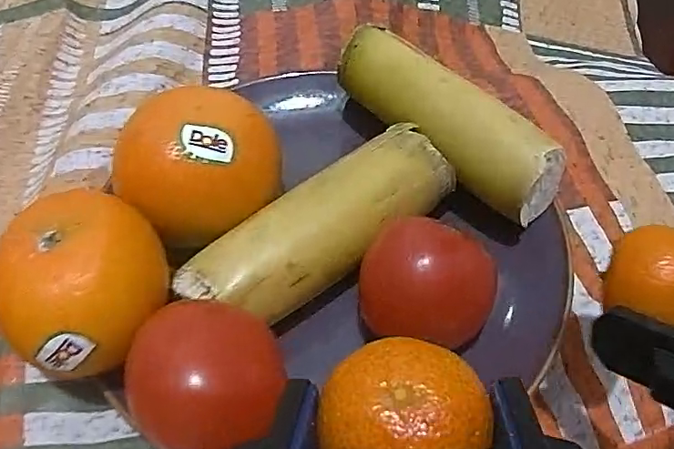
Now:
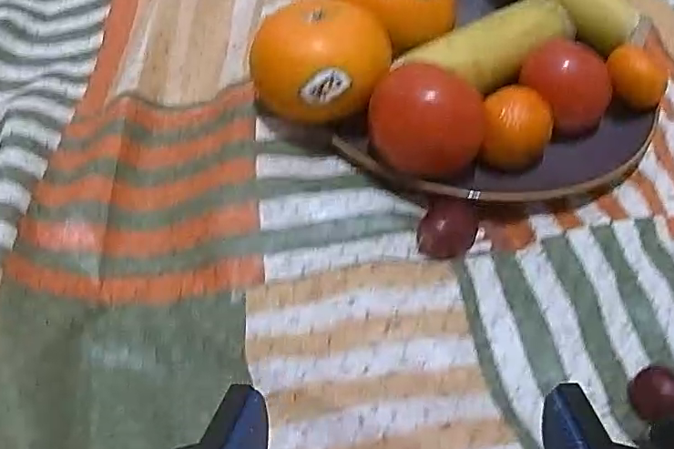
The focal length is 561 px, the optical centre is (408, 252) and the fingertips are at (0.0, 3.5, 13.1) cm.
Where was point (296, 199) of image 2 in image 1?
out of view
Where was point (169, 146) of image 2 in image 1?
out of view
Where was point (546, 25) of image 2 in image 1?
[411, 177]
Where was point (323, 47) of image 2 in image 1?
[59, 291]
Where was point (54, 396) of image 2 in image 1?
out of view
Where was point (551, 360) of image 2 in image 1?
out of view
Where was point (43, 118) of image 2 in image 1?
out of view
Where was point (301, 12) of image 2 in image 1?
[36, 230]
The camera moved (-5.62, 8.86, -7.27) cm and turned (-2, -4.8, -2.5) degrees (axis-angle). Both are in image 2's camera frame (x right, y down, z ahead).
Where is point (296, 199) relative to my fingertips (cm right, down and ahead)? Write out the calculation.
Same point in image 1: out of view, so can't triangulate
Estimated depth ≈ 23.6 cm
Right of the camera = (x - centre x) · depth / focal length = (296 - 408) · 23.6 / 561 = -4.7 cm
Down from the camera = (y - centre y) · depth / focal length = (199 - 252) · 23.6 / 561 = -2.2 cm
Offset = (right, down, depth) - fingertips = (-4.7, -2.2, 23.6) - (0.0, 3.5, 13.1) = (-4.7, -5.7, 10.5) cm
Between the fingers? no
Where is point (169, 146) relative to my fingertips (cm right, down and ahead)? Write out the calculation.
Same point in image 1: out of view, so can't triangulate
Estimated depth ≈ 25.7 cm
Right of the camera ≈ -11.9 cm
Down from the camera ≈ -5.3 cm
Offset = (right, down, depth) - fingertips = (-11.9, -5.3, 25.7) - (0.0, 3.5, 13.1) = (-11.9, -8.8, 12.6) cm
Between the fingers? no
